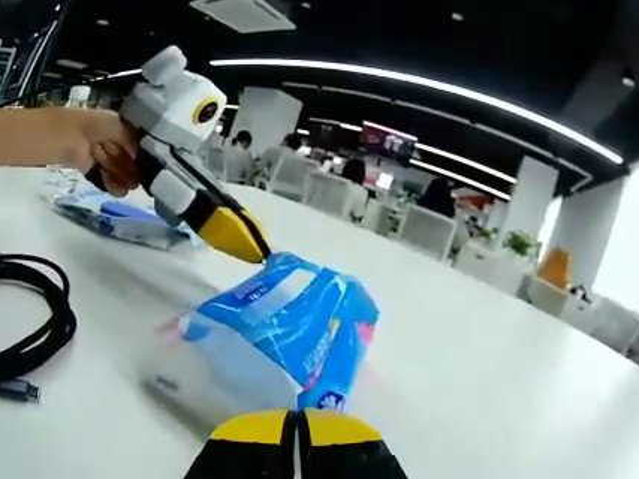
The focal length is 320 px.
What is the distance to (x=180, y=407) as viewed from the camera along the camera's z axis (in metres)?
0.13

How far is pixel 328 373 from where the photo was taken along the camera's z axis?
0.423 ft

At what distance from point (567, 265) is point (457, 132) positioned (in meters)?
3.12

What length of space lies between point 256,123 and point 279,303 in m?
5.23

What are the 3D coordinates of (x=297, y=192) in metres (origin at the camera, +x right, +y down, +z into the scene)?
(-0.231, -0.501, 3.344)

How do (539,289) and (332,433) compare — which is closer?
(332,433)

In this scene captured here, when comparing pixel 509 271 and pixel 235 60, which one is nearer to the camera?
pixel 509 271

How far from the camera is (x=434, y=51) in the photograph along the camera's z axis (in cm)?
308.9

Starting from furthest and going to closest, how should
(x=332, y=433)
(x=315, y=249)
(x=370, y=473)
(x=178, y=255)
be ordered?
1. (x=315, y=249)
2. (x=178, y=255)
3. (x=332, y=433)
4. (x=370, y=473)

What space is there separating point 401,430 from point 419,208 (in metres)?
2.50

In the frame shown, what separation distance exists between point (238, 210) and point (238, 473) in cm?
22.2

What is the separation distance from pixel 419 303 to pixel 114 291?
38.8cm

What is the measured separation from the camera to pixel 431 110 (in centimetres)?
483.0

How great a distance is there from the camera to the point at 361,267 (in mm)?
529

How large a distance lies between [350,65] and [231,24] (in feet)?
5.77

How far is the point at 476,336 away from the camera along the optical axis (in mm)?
384

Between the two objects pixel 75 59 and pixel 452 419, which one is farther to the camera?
pixel 75 59

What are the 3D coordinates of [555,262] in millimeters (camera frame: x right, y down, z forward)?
(2453, 174, 2616)

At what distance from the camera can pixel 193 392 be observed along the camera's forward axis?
0.15 meters

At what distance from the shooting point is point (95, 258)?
245 mm

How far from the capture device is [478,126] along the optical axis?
183.69 inches

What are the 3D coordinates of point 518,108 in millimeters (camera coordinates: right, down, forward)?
(2602, -1744, 3296)

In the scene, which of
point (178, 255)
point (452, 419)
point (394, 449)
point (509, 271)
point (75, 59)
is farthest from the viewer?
point (75, 59)
